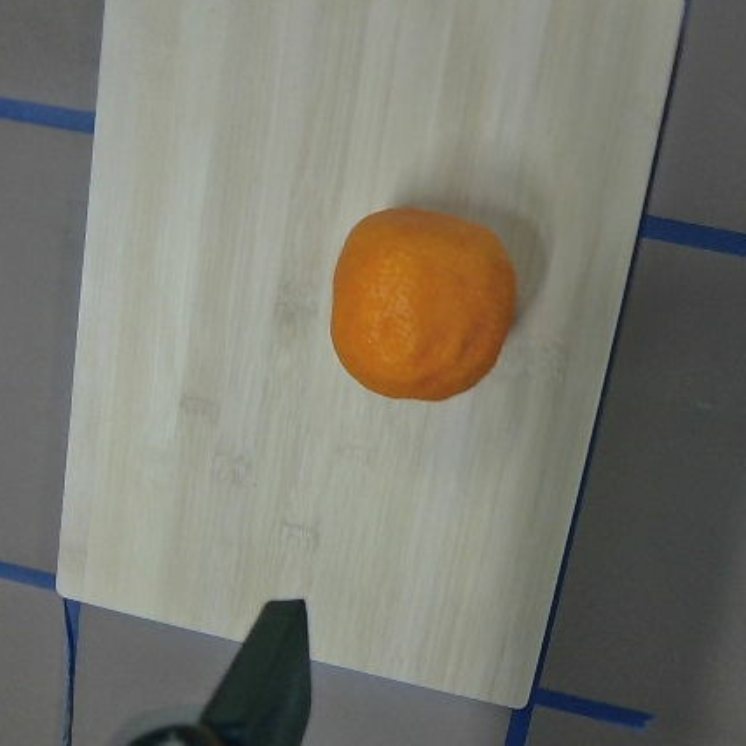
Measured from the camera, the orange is 277 mm away.
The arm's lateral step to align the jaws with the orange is 34 mm to the left.
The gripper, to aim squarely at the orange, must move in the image up.
